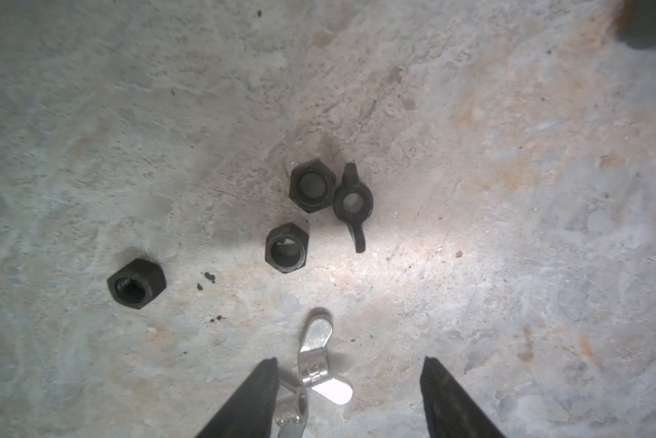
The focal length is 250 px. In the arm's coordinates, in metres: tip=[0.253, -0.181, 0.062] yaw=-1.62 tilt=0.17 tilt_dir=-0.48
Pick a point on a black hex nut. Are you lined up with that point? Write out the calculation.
Black hex nut: at (137, 282)
Where the gripper would land: (341, 285)
Gap right in the picture ~ -0.104 m
Gap up in the picture ~ 0.012 m
Picture right, in the arm's axes = (cos(yaw), sin(yaw)) = (cos(-1.62), sin(-1.62)) = (-0.049, -0.999)
Picture up, in the arm's axes = (-sin(yaw), cos(yaw)) = (0.999, -0.049)
Move = gap right * picture right + gap up * picture up = -0.104 * (-0.049, -0.999) + 0.012 * (0.999, -0.049) = (0.017, 0.103) m
Target = tip + move = (0.253, -0.181) + (0.017, 0.103) = (0.270, -0.078) m
Length of the move = sqrt(0.017**2 + 0.103**2) = 0.104 m
Lined up (within 0.02 m)? 0.104 >= 0.02, so no
